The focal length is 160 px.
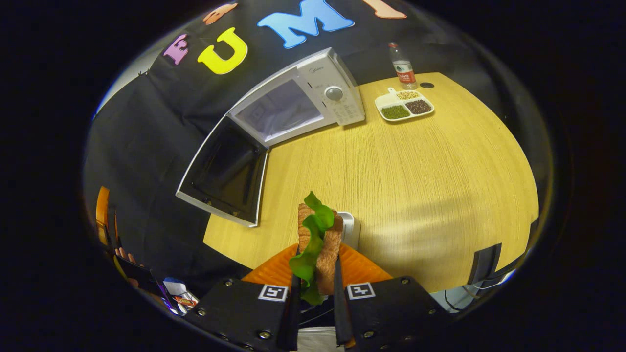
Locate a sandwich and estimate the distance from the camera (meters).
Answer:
(318, 245), 0.113 meters

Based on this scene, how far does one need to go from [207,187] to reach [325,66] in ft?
1.343

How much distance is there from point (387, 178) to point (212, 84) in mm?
973

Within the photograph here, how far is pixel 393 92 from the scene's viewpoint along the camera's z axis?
402 millimetres

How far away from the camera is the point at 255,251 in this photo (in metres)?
0.360

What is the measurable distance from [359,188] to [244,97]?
43.3 centimetres

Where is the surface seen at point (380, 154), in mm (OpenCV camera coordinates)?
(150, -63, 330)

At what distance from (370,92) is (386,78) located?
15.6 centimetres

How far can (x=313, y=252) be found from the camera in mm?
107

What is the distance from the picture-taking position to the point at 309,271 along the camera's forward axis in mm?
93

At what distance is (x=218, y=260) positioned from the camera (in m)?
0.870

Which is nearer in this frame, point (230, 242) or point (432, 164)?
point (432, 164)

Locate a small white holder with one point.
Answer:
(349, 227)

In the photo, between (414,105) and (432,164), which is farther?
(414,105)

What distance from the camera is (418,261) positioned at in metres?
0.179

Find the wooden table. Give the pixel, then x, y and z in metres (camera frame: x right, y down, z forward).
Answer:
[415,186], at (0.190, 0.016, 0.252)

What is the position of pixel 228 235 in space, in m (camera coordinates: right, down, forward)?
(-0.303, 0.227, 0.454)

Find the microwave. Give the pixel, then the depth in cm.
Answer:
(293, 105), 48.7 cm

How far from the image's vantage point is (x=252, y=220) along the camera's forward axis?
386 millimetres

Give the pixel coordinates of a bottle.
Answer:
(402, 64)

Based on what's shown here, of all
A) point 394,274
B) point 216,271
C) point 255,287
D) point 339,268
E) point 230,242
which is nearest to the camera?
point 255,287

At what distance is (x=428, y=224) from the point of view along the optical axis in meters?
0.204
